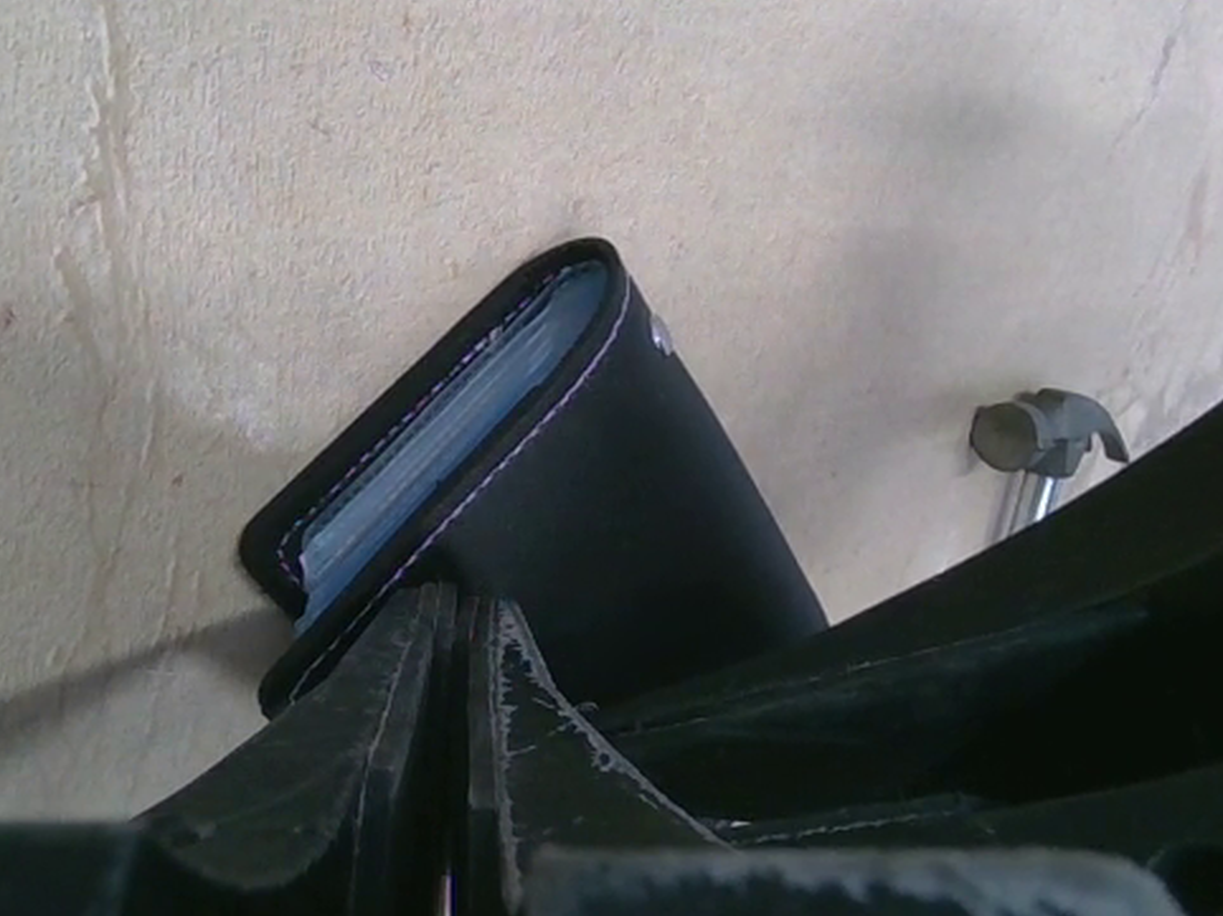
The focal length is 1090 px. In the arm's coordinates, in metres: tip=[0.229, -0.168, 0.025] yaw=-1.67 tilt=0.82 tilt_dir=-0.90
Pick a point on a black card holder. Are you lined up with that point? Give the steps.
Black card holder: pixel (539, 480)
Spot straight below the gripper: (373, 566)
Error right in the picture ~ 0.023 m
Error up in the picture ~ 0.011 m
Picture right, in the arm's axes = (cos(yaw), sin(yaw)) = (cos(-1.67), sin(-1.67)) = (-0.099, -0.995)
Picture up, in the arm's axes = (-sin(yaw), cos(yaw)) = (0.995, -0.099)
Move = error right * picture right + error up * picture up = 0.023 * (-0.099, -0.995) + 0.011 * (0.995, -0.099) = (0.009, -0.024) m
Goal = tip + move = (0.229, -0.168) + (0.009, -0.024) = (0.238, -0.192) m
Length of the move = sqrt(0.009**2 + (-0.024)**2) = 0.026 m
Lined up (within 0.02 m)? 0.026 >= 0.02, so no
